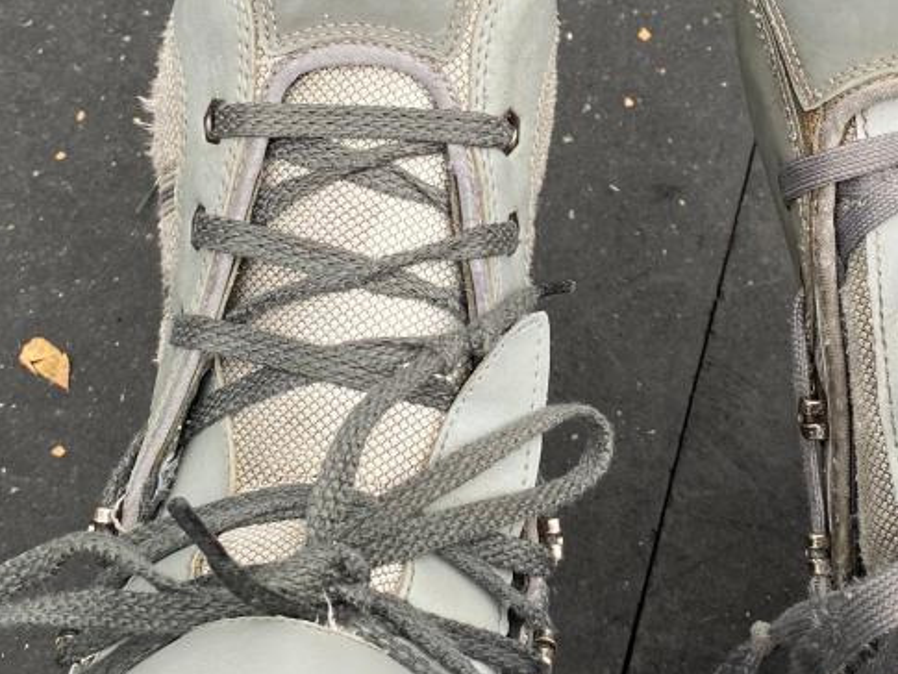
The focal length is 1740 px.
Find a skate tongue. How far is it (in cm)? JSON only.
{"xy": [339, 317], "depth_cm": 46.5}
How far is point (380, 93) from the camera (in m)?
0.491
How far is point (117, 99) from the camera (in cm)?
56.9
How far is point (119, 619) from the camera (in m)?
0.381
